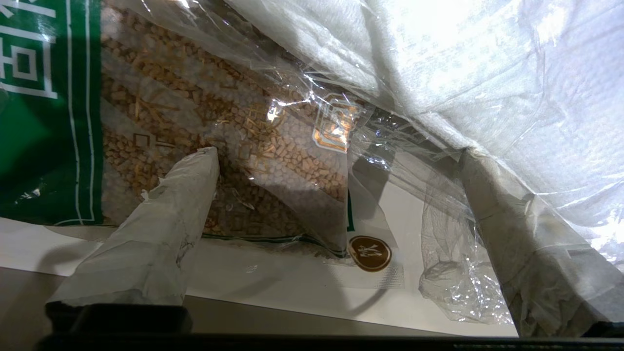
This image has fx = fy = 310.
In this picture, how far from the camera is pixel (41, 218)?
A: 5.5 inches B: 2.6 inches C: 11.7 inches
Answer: A
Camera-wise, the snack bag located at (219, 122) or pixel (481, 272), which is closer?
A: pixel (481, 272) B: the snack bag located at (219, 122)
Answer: B
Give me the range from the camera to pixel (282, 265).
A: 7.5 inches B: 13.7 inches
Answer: A
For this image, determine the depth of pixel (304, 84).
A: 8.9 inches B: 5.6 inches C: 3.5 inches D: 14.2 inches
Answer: B
